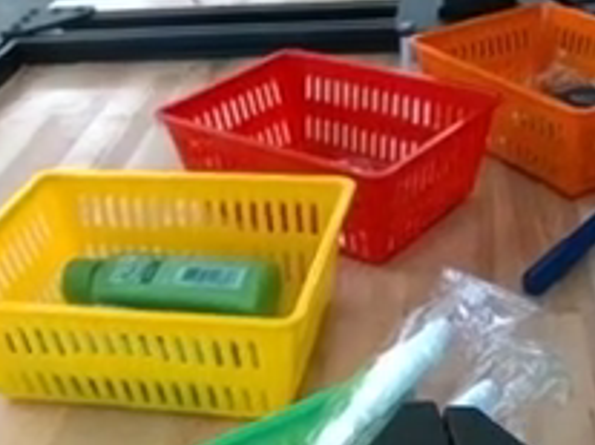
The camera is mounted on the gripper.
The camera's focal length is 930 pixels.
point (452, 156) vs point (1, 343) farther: point (452, 156)
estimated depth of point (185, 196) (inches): 17.3
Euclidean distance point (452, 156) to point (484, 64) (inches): 5.5
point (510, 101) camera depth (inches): 19.6
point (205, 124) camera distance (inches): 21.0
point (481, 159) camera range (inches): 19.8
